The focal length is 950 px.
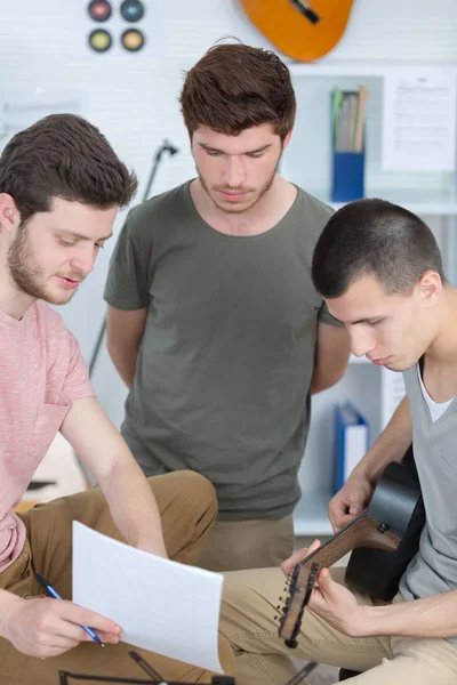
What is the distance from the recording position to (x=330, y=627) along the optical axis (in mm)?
1877

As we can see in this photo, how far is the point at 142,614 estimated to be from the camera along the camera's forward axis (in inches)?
53.1

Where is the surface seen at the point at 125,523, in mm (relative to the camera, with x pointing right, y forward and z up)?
(-193, 1774, -338)

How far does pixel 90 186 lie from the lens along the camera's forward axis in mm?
1708

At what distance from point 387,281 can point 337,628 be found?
1.98 feet

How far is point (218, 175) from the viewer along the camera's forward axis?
2092 mm

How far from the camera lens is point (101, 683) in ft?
5.20

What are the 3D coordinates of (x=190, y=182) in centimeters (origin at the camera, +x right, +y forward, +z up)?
(-10, 241, 41)

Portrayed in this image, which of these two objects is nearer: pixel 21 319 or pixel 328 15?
pixel 21 319

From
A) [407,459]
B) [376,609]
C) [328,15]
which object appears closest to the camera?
[376,609]

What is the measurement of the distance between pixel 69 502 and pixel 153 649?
622mm

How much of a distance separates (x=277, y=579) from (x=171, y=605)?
74 centimetres

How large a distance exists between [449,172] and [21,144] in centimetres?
215

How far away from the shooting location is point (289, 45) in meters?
3.24

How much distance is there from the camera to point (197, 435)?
2.40 metres

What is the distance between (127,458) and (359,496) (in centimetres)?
53

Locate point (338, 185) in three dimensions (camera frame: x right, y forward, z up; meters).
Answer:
(0.38, 3.30, 0.54)

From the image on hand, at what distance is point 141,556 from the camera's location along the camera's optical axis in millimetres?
1270

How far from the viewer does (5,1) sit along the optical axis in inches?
129

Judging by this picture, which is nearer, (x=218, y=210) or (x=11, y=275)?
(x=11, y=275)

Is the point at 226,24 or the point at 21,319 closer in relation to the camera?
the point at 21,319

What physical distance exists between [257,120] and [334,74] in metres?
1.27

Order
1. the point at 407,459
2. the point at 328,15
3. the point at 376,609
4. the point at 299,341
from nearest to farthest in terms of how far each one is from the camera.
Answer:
the point at 376,609 → the point at 407,459 → the point at 299,341 → the point at 328,15
